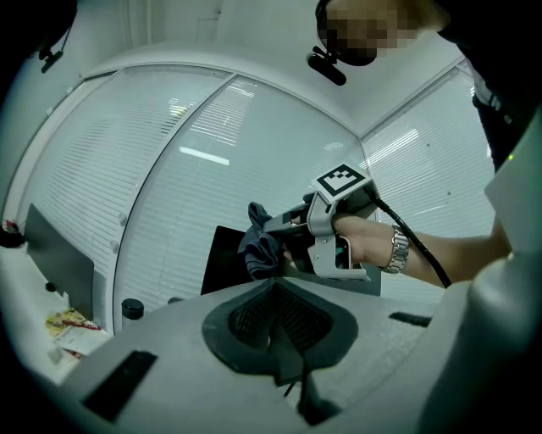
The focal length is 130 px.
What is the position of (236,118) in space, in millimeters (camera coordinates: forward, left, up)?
(562, 181, 516)

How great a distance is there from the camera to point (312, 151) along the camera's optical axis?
2.274 ft

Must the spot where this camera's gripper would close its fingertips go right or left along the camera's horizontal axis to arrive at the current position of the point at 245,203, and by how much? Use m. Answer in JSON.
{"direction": "left", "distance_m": 0.106}

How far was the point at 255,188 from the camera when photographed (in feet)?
1.65

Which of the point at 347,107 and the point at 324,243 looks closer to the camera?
the point at 324,243

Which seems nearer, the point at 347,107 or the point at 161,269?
the point at 161,269

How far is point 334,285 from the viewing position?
11.88 inches

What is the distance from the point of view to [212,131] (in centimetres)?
49.6

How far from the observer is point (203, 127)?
0.48 metres

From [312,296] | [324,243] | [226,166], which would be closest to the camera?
[312,296]

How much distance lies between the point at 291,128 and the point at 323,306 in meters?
0.86

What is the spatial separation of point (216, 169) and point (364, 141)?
4.554 feet

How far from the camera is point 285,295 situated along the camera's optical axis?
0.09m

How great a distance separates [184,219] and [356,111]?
1959mm

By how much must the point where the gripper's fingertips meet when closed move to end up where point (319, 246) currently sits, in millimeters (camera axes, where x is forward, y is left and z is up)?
(41, -52, 16)

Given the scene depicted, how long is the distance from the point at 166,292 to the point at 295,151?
82.8 centimetres

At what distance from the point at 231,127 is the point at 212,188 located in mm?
346

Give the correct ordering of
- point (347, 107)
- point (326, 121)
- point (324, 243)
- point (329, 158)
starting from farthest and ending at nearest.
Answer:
point (347, 107)
point (326, 121)
point (329, 158)
point (324, 243)

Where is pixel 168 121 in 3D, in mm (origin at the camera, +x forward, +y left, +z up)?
(417, 482, 444)

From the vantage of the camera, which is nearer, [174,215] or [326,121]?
[174,215]

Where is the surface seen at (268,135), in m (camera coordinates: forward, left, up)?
(0.605, 0.013, 0.427)

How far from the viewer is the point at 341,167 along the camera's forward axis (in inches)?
6.79

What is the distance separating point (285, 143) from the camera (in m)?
0.63

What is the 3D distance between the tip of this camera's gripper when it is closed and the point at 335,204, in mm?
102

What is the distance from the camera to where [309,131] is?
742mm

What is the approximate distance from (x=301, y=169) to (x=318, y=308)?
647 mm

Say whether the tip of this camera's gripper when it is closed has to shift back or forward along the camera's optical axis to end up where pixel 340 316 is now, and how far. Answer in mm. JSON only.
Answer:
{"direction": "back", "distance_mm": 59}
